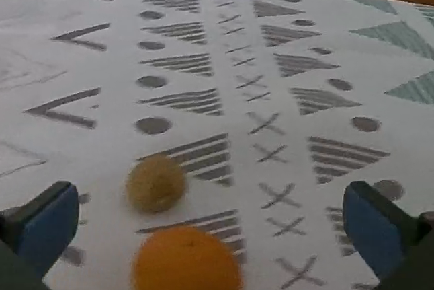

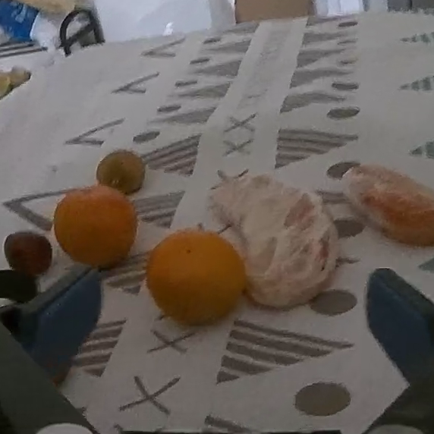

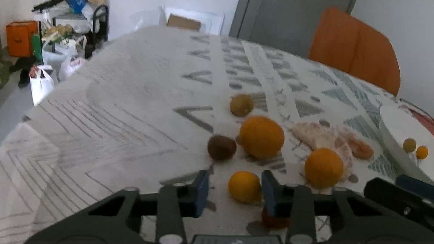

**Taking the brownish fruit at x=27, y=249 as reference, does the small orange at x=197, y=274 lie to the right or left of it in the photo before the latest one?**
Right.

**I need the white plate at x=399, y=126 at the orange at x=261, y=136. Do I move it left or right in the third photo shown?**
Left.

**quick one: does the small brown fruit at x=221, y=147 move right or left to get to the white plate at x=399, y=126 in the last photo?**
Right.

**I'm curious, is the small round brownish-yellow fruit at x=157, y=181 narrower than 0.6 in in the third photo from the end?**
No.

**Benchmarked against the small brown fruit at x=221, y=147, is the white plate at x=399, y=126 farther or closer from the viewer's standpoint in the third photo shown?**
Farther.

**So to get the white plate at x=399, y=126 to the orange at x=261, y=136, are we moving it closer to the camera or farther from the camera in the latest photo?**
Closer.

